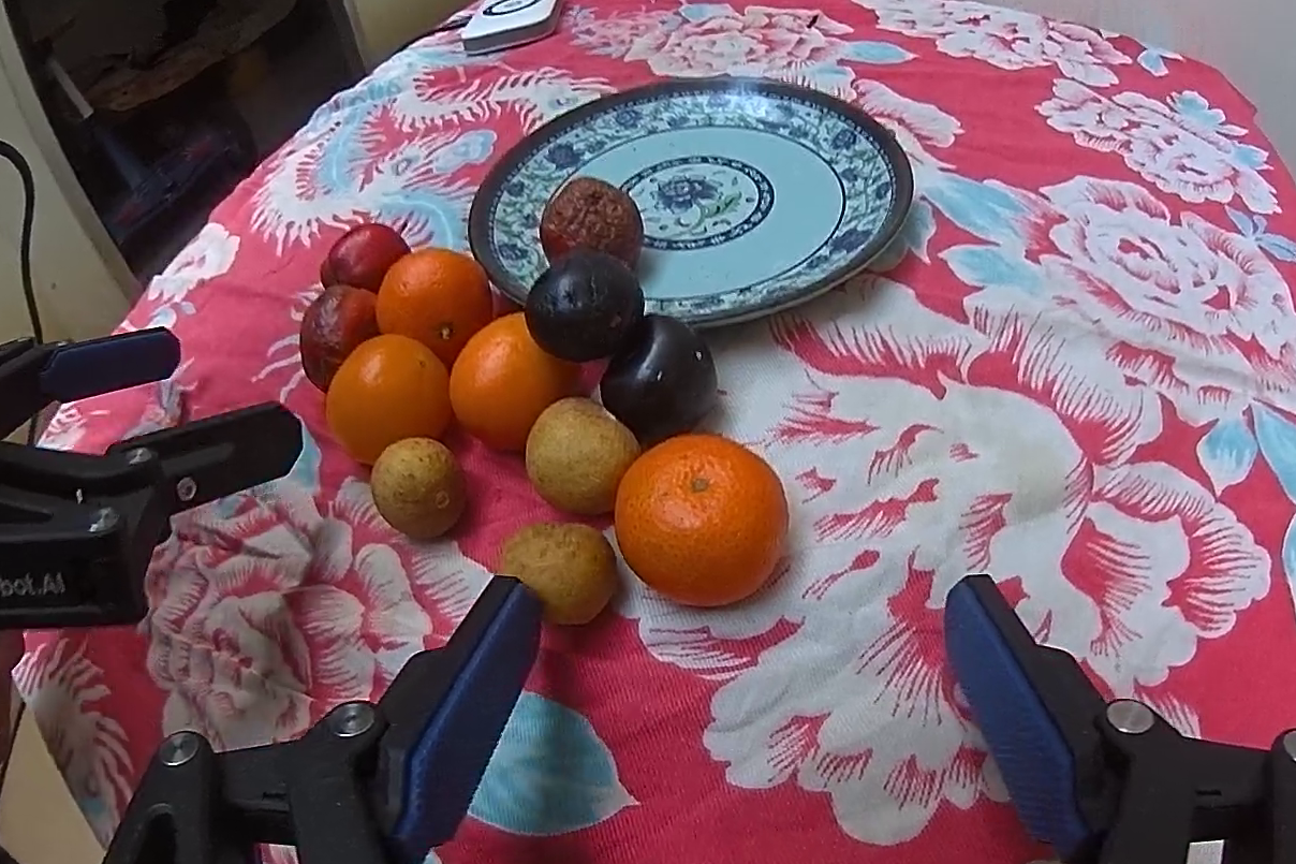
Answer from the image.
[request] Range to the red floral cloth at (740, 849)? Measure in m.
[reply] 0.103 m.
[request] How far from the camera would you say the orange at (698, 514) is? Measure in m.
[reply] 0.117 m.
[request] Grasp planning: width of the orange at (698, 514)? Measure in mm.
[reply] 33 mm.
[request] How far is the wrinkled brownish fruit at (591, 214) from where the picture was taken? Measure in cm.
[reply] 17.5 cm.
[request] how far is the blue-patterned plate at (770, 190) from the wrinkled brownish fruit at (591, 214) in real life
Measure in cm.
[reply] 7.1 cm.
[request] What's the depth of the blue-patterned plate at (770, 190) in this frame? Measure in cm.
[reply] 21.9 cm.
